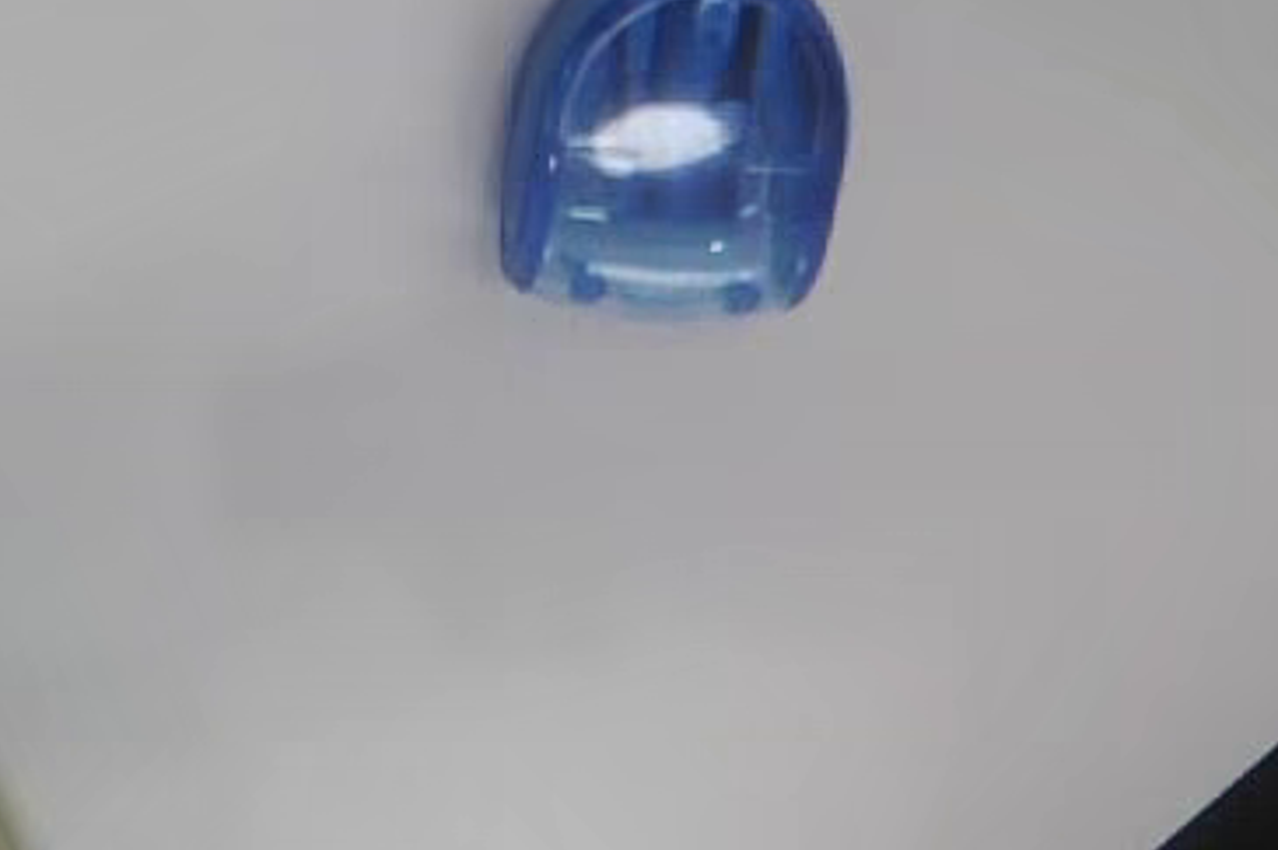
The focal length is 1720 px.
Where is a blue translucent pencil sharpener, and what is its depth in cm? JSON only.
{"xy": [681, 99], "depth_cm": 18.4}
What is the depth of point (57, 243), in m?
0.195
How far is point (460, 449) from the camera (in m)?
0.213
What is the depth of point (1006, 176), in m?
0.209
